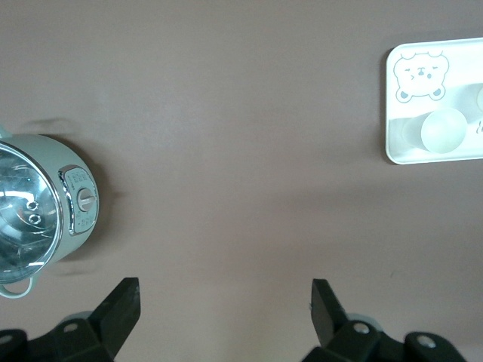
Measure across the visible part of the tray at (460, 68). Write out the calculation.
Physical size ≈ 22.4 cm
Opposite edges: (433, 41), (433, 162)
Size in the image = 162 − 41 = 121 px
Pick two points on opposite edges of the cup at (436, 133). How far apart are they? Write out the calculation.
Physical size ≈ 7.3 cm
Opposite edges: (430, 113), (442, 153)
Size in the image = √((442 − 430)² + (153 − 113)²) = 42 px
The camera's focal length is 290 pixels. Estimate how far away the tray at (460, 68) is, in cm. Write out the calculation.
Depth = focal length × physical size / size in the image = 290 × 22.4 / 121 = 53.7 cm
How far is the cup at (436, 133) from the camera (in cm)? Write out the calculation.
Depth = focal length × physical size / size in the image = 290 × 7.3 / 42 = 50.4 cm
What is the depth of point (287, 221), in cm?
59.8
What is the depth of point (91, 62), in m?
0.550
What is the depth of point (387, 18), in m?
0.533
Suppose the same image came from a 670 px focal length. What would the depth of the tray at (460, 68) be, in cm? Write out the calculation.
Depth = focal length × physical size / size in the image = 670 × 22.4 / 121 = 124.0 cm
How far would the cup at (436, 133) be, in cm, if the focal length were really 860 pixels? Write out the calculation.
Depth = focal length × physical size / size in the image = 860 × 7.3 / 42 = 149.5 cm
